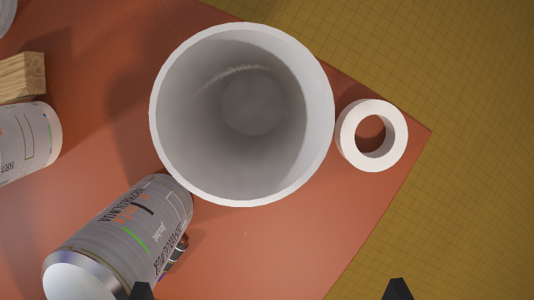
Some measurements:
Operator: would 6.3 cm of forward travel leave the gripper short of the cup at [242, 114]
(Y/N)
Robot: Y.
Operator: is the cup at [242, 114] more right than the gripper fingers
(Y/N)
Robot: N.
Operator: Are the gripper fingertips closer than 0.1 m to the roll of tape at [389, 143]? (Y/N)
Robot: N.
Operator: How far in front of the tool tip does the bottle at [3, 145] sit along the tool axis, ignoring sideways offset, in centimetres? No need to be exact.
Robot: 7 cm.
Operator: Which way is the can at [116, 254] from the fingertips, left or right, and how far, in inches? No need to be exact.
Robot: Left: 3 in.
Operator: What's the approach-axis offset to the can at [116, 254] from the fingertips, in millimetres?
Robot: 14 mm.
